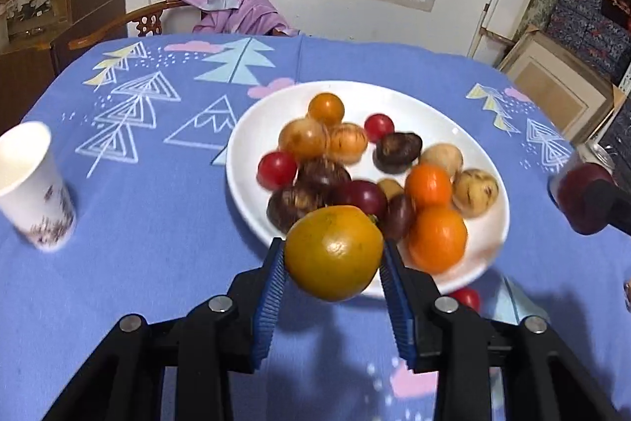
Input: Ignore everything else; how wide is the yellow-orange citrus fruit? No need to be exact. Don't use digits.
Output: Four centimetres
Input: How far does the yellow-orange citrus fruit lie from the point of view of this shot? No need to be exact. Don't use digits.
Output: Ten centimetres
